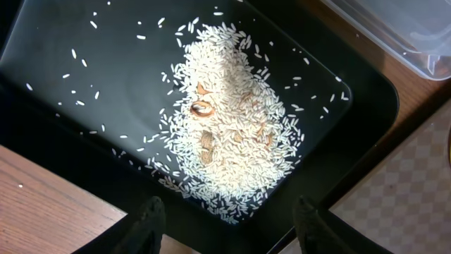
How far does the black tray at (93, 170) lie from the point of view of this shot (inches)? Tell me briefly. Somewhere near 7.1 inches.
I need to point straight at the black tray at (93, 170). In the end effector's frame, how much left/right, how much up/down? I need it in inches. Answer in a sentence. It's 4.2 inches to the left and 1.5 inches down in the gripper's frame.
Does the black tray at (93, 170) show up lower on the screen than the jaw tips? No.
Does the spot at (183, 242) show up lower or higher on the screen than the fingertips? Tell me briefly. In the image, the spot at (183, 242) appears lower than the fingertips.
